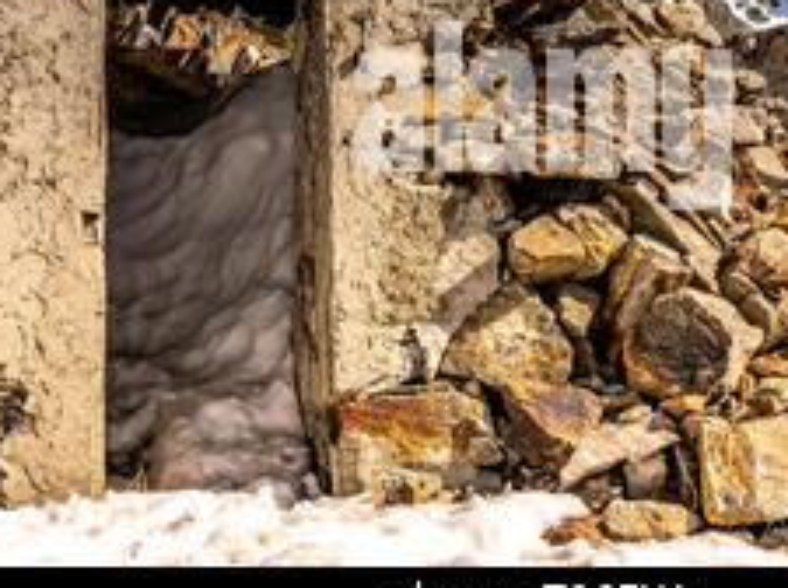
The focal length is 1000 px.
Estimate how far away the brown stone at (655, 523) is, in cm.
314.7
